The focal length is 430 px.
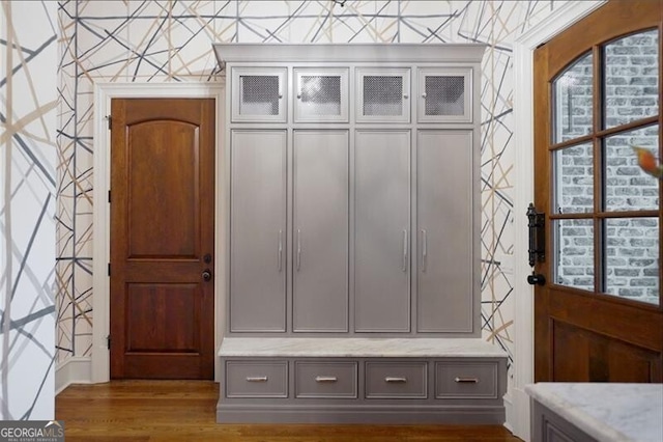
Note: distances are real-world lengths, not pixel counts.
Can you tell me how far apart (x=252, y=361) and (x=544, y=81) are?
2.25 meters

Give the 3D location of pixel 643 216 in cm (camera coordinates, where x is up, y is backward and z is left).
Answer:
(2, -155, -113)

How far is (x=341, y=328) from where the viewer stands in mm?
2781

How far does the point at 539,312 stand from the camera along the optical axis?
2.28 metres

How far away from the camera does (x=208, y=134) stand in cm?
317

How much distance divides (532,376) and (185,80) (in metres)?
2.99

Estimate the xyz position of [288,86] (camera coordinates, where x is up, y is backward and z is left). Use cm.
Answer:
(87, -279, 28)

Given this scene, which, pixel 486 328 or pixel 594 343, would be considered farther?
pixel 486 328

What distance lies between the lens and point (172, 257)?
314 cm

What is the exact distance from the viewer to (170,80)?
3164 millimetres

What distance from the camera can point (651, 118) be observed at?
4.97 ft

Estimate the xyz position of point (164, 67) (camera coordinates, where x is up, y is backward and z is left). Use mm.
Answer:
(1126, -3166, 1233)

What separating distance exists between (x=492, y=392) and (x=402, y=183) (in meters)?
1.40

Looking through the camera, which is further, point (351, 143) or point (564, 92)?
point (351, 143)

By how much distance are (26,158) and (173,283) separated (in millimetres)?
2644

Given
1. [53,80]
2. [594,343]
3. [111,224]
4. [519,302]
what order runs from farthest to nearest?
1. [111,224]
2. [519,302]
3. [594,343]
4. [53,80]

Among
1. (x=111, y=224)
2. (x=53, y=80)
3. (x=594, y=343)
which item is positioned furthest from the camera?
(x=111, y=224)

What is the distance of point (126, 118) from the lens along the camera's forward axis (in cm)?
316

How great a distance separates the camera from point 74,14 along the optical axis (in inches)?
125

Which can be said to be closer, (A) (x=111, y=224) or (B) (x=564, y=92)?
(B) (x=564, y=92)

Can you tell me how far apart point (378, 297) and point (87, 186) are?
2.26 metres

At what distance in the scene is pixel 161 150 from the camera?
314 cm

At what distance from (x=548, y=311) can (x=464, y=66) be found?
1617mm
